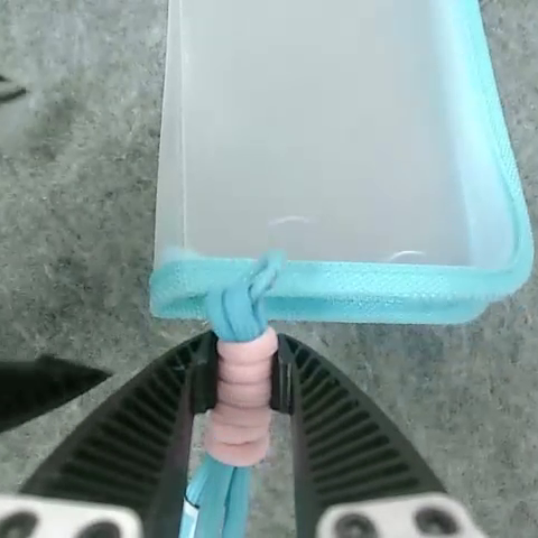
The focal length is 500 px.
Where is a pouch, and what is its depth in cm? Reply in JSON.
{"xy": [324, 136], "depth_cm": 23.8}
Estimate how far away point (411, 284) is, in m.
0.192
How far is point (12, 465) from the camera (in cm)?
21.6
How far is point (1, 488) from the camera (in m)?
0.215
